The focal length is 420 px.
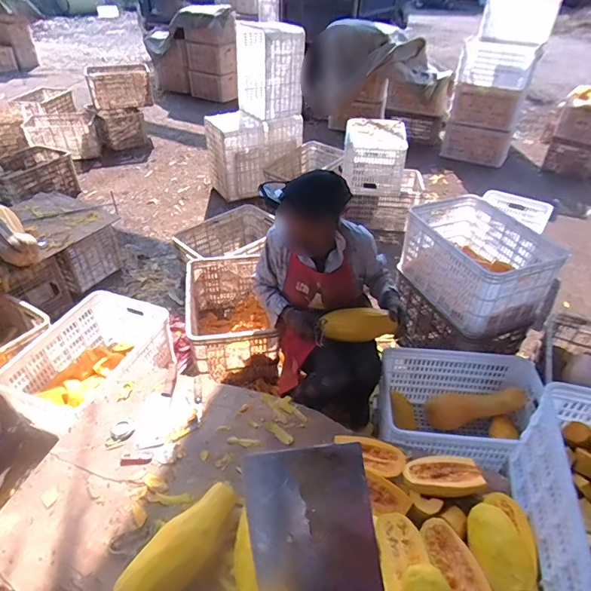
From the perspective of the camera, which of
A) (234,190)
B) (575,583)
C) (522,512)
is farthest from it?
(234,190)

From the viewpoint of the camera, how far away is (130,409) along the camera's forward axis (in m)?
1.264

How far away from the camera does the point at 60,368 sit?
160.7 cm

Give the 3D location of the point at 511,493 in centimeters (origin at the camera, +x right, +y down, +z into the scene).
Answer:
(59.7, 54.7, 116.3)

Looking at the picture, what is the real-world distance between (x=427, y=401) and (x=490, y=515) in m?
0.686

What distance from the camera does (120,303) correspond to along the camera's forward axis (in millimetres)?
1678

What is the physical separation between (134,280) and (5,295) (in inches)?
25.01

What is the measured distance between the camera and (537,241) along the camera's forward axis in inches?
66.57

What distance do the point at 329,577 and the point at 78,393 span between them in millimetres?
1470

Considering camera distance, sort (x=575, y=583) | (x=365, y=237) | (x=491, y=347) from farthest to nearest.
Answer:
(x=491, y=347)
(x=365, y=237)
(x=575, y=583)

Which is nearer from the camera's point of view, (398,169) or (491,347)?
(491,347)

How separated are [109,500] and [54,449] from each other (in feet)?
0.755

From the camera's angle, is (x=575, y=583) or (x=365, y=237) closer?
(x=575, y=583)

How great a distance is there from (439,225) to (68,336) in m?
1.678

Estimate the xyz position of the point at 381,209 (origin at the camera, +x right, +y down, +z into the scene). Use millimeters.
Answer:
(535, -535, 2609)

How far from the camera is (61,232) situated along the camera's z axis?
190.8cm

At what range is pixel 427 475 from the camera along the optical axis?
108.8 cm

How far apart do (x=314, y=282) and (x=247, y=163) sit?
59.53 inches

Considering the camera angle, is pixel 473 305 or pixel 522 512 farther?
pixel 473 305

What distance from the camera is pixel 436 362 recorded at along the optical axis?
1.602m

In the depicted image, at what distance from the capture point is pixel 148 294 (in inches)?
84.68

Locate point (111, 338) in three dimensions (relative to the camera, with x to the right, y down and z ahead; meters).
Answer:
(-0.753, 0.178, 1.726)

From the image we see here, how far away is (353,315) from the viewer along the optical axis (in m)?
1.385
